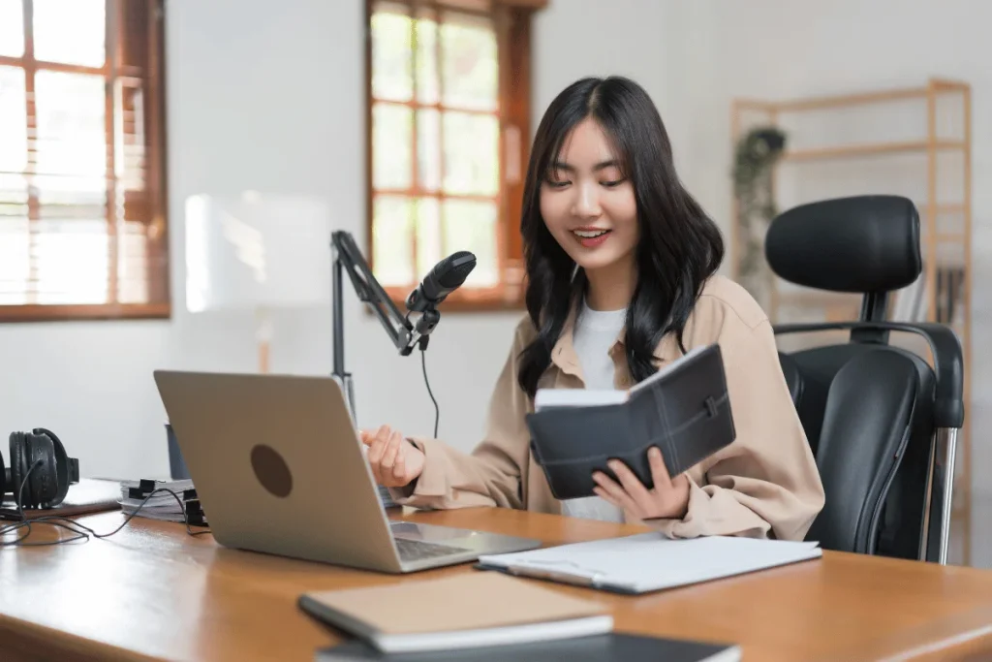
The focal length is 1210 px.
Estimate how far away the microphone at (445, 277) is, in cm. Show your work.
Opposite edges: (408, 310), (473, 253)
Physical size across the view ≈ 11.7 cm
Apparent size = √((473 − 408)² + (310 − 253)²) = 86 px
Depth = focal length × physical size / apparent size = 1210 × 11.7 / 86 = 164.6 cm
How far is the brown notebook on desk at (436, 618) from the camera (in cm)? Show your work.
Opposite edges: (323, 622), (591, 600)
Physical size across the view ≈ 20.8 cm
Apparent size = √((591 − 323)² + (622 − 600)²) = 269 px
Depth = focal length × physical size / apparent size = 1210 × 20.8 / 269 = 93.6 cm
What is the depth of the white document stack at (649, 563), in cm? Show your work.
Opposite edges: (478, 565), (822, 550)
Physical size across the view ≈ 35.7 cm
Apparent size = √((822 − 478)² + (565 − 550)²) = 344 px
Depth = focal length × physical size / apparent size = 1210 × 35.7 / 344 = 125.6 cm
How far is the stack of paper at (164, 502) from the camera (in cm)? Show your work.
Opposite edges: (120, 503), (200, 503)
Physical size across the view ≈ 11.1 cm
Apparent size = 200 − 120 = 80 px
Depth = focal length × physical size / apparent size = 1210 × 11.1 / 80 = 167.9 cm
